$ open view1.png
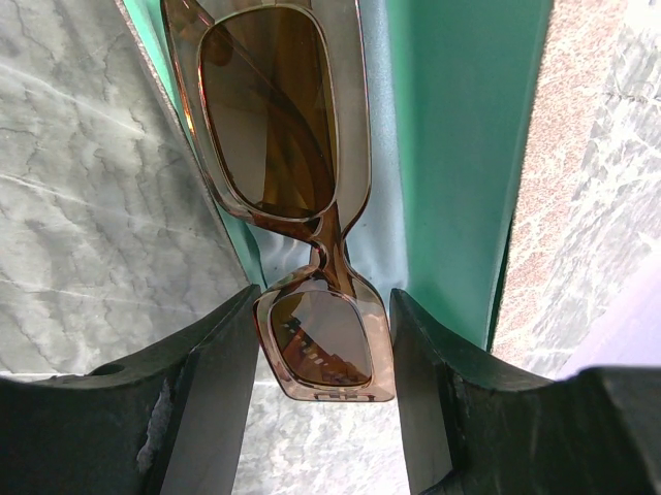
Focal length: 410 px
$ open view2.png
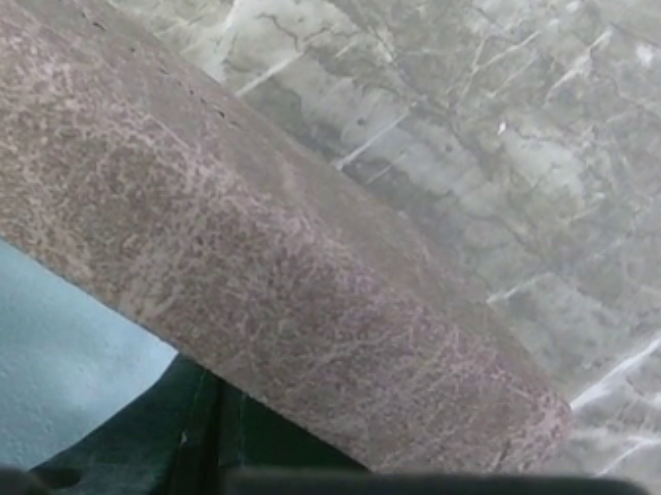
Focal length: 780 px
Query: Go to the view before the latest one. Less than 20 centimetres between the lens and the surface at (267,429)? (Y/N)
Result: N.
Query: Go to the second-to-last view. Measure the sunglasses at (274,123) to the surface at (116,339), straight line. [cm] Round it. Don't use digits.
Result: Twelve centimetres.
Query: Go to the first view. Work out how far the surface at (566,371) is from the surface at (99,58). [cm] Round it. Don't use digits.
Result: Fifty-eight centimetres.
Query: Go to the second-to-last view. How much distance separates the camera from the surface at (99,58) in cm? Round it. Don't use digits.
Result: Eleven centimetres.
